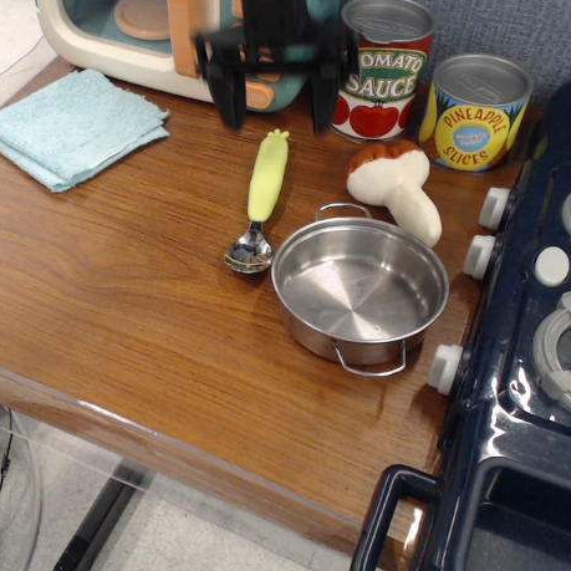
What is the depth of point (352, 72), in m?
0.452
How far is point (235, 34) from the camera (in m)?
0.454
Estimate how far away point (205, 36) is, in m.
0.458
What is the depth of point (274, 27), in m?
0.431
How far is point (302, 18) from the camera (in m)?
0.453
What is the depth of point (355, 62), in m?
0.447
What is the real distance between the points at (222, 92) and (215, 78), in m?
0.011
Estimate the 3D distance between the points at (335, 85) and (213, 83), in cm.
7.5
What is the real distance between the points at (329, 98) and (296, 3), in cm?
6.0
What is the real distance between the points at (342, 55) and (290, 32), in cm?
3.5
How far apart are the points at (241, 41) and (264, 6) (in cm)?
3.1
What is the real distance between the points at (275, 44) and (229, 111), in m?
0.059
